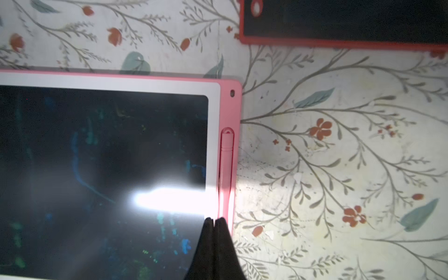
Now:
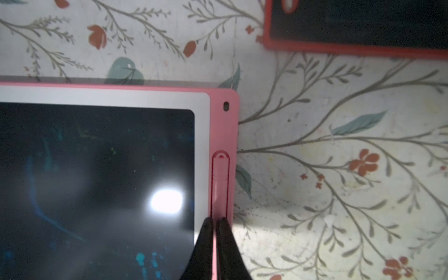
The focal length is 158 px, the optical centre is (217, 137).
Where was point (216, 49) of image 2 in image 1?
[205, 44]
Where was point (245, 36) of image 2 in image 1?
[226, 34]
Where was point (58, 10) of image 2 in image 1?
[85, 17]
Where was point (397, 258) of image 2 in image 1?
[353, 207]
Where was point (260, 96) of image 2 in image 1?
[239, 79]
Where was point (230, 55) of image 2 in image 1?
[215, 48]
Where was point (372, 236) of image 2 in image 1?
[331, 189]
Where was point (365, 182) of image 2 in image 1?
[322, 144]
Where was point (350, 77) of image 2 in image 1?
[305, 63]
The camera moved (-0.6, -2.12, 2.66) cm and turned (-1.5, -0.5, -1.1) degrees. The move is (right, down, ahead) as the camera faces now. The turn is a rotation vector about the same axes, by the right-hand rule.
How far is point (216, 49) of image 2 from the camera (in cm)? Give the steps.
In image 1: (205, 44)
Lens distortion: small, but non-square pixels can throw off triangulation
Estimated depth ≈ 8.5 cm
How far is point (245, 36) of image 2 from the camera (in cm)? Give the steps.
In image 1: (226, 34)
Lens distortion: small, but non-square pixels can throw off triangulation
Estimated depth ≈ 8.3 cm
